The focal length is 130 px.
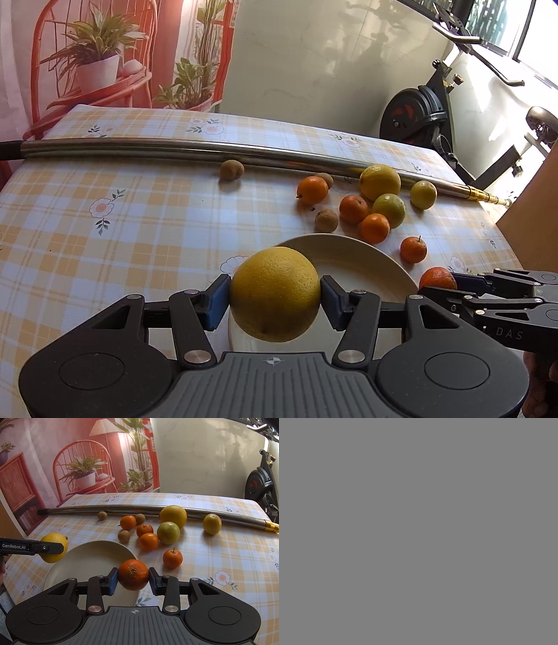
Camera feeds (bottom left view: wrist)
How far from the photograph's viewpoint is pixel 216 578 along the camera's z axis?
188mm

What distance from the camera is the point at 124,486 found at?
39.10 inches

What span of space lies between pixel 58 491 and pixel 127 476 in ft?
1.79

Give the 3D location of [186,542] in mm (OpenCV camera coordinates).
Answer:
(115, 4, 266)

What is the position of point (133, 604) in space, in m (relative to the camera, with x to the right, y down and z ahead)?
(0.000, 0.089, 0.167)

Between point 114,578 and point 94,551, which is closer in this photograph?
point 114,578

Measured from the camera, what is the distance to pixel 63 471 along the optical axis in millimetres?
631

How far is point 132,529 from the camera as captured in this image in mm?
331

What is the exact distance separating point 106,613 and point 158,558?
20.4cm

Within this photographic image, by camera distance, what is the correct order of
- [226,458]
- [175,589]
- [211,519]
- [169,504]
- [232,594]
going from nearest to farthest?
[175,589] → [232,594] → [211,519] → [169,504] → [226,458]

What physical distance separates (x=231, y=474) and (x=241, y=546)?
1276 mm

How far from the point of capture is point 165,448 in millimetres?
1044

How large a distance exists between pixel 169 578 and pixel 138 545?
0.20 meters

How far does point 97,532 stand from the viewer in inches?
13.73

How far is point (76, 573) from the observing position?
251 mm

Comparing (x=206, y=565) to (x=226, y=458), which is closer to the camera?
(x=206, y=565)

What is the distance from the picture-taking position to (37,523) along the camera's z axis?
0.65 metres

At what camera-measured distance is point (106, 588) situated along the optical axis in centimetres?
9.1

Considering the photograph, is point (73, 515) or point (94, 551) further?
point (73, 515)

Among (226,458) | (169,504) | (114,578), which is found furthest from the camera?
(226,458)

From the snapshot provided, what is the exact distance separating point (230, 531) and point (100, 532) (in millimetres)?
342

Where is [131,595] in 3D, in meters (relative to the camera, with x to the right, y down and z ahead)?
(-0.003, 0.085, 0.188)

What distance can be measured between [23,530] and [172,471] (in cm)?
141.4
